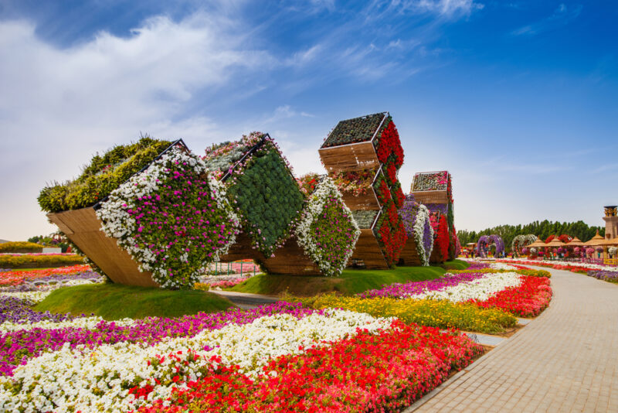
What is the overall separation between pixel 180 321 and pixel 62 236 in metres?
6.60

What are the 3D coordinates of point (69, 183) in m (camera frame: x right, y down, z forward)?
(-7.22, -0.69, 11.10)

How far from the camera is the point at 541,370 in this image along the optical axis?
217 inches

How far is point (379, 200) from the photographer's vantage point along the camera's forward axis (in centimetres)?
1822

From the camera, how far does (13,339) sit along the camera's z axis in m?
6.04

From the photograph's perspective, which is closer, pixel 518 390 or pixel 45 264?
pixel 518 390

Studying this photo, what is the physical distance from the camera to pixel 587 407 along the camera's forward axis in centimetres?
426

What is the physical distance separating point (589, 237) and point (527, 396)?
302 ft

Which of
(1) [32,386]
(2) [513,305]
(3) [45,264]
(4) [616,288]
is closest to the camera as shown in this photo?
(1) [32,386]

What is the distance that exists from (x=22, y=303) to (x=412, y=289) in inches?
499

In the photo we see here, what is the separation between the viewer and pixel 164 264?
30.9 feet

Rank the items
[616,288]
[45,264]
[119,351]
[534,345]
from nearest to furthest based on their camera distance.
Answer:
[119,351]
[534,345]
[616,288]
[45,264]

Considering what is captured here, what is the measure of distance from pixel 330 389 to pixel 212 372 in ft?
5.29

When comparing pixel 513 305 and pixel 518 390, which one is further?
pixel 513 305

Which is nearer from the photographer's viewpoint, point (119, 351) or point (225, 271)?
point (119, 351)

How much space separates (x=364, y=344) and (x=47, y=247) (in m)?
39.8

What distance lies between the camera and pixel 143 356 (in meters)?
4.85

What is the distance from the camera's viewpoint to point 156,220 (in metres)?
9.20

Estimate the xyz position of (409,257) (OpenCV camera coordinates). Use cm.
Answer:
(648, 325, 2370)

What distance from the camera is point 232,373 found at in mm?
4816

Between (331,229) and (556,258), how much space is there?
55356mm

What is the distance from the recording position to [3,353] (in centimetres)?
527

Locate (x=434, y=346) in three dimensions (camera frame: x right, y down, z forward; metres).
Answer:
(2.06, 2.29, 6.05)
